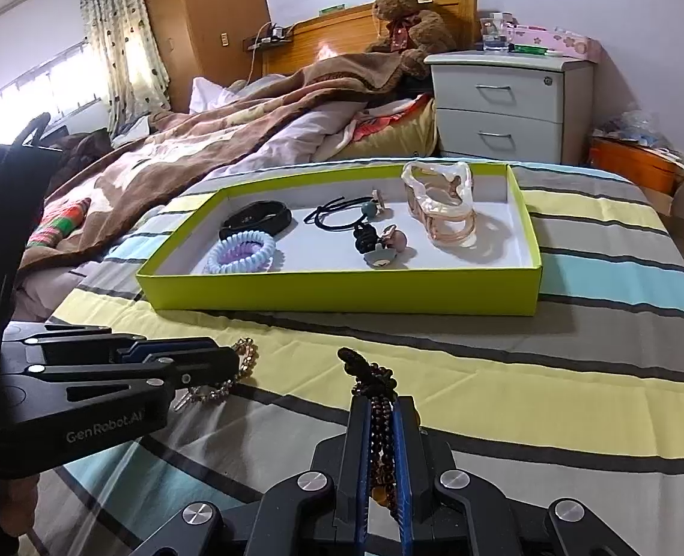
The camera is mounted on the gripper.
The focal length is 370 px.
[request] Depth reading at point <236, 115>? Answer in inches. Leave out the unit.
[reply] 49
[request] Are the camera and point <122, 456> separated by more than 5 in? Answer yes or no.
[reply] Yes.
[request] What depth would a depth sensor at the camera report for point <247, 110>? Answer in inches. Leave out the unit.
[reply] 48
